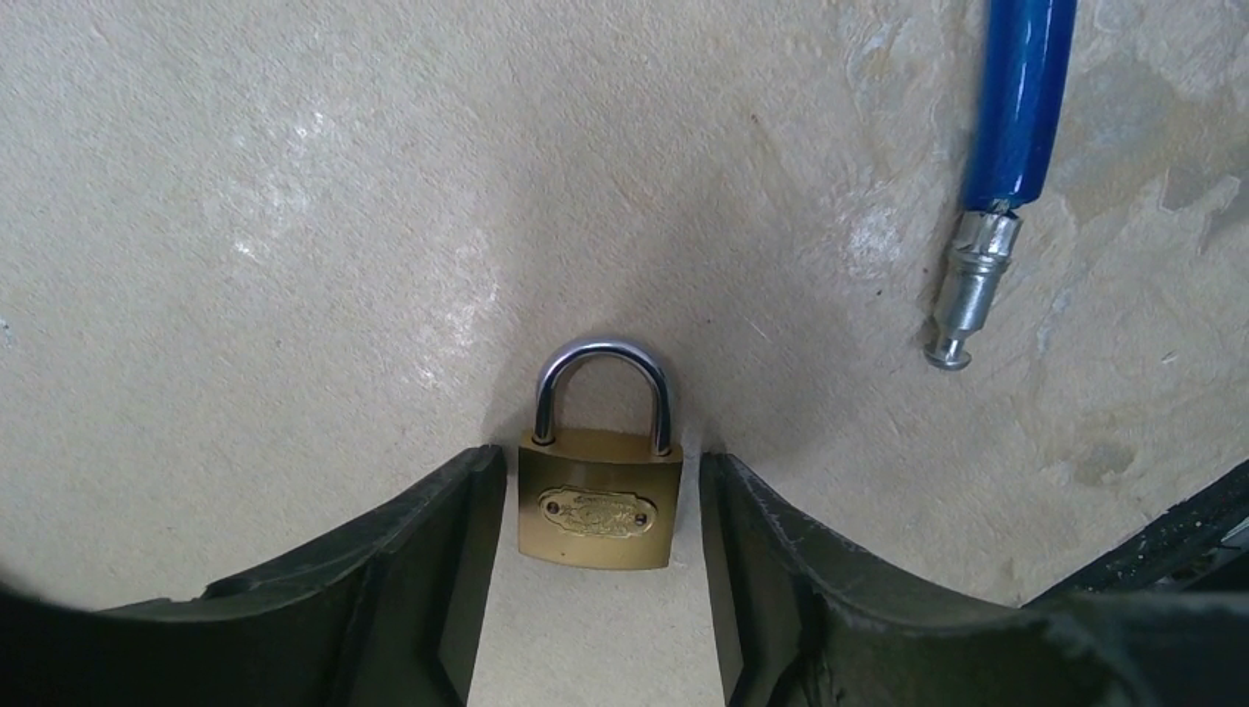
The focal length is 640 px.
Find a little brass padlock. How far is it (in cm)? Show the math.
Position in the image: (600, 477)
Edge pixels: (519, 454), (681, 454)
Span in pixels = 681 - 519 = 162 px
Actual span ≈ 3.6 cm
Depth = focal length · actual span / span in pixels = 640 · 3.6 / 162 = 14.2 cm
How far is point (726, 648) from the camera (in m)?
0.110
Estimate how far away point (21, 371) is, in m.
0.150
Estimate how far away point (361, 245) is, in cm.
13.3
